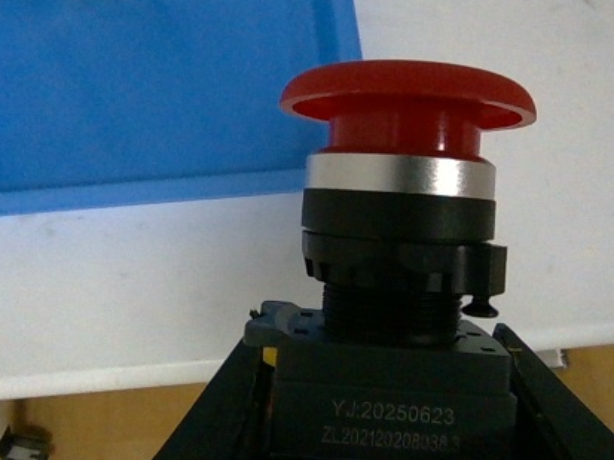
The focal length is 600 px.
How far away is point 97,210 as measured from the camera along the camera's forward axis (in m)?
0.345

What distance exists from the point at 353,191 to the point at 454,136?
16 mm

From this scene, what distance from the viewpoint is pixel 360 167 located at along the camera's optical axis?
82 mm

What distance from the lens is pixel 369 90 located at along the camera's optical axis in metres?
0.079

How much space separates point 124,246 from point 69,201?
0.040 m

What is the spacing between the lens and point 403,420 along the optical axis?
7.6 cm

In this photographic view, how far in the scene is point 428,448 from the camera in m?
0.076

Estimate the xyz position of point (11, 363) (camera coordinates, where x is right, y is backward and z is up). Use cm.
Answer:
(-15.5, -31.6, -7.0)

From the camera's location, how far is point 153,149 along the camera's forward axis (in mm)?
357

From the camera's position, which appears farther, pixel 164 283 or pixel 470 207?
pixel 164 283

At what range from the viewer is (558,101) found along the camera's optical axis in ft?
1.252

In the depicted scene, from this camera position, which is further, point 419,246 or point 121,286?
point 121,286

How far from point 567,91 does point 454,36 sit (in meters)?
0.083

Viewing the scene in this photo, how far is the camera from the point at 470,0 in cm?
40.8

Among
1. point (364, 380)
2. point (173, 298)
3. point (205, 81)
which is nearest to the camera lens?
point (364, 380)

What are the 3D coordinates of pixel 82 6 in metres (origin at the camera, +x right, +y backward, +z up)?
(-0.152, -0.395, 0.151)

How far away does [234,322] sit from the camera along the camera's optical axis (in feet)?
1.066

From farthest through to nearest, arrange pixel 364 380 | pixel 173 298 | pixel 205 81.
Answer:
1. pixel 205 81
2. pixel 173 298
3. pixel 364 380

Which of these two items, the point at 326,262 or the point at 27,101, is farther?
the point at 27,101

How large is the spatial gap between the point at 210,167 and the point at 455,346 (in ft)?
0.945

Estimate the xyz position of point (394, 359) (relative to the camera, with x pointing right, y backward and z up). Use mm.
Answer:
(11, -78, -17)

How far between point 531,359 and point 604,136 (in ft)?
1.108

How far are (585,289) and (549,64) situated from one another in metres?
0.156
